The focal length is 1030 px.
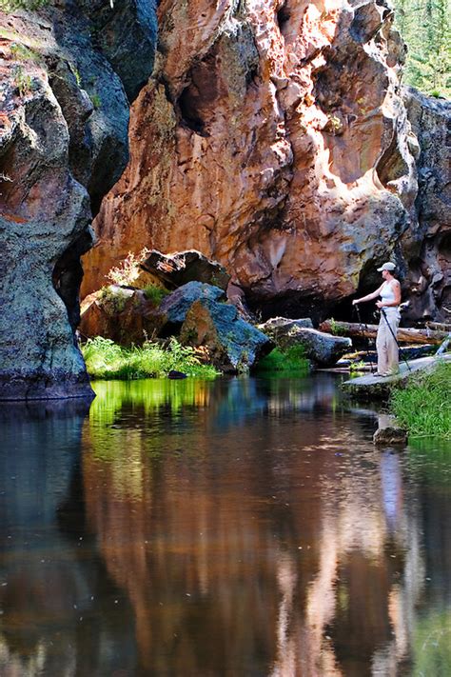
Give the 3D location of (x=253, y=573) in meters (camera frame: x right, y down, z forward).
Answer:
(0.16, 1.32, 5.77)

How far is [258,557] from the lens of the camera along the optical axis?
6.15m

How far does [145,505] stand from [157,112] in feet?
97.4

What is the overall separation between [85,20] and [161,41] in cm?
1305

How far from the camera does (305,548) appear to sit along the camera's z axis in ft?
20.8

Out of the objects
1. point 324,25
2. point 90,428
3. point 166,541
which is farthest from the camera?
point 324,25

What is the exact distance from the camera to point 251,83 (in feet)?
124

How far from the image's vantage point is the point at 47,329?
18.3m

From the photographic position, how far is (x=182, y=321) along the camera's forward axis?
28375 millimetres

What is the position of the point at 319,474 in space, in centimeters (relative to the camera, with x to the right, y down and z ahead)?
(85, 124, 934)

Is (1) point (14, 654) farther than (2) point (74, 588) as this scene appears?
No

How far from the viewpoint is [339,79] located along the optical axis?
139ft

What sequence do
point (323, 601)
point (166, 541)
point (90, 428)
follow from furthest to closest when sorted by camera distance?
point (90, 428) → point (166, 541) → point (323, 601)

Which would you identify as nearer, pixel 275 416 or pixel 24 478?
pixel 24 478

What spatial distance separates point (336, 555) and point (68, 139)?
1462 centimetres

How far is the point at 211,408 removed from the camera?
16328 mm

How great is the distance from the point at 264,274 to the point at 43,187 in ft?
70.1

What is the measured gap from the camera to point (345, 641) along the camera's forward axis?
455 cm

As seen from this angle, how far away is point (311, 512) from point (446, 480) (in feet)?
6.07

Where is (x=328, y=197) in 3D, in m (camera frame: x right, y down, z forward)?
(4.08, -5.56, 40.56)

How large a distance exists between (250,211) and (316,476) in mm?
29754

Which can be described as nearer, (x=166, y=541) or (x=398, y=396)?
(x=166, y=541)

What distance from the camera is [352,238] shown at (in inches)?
1603
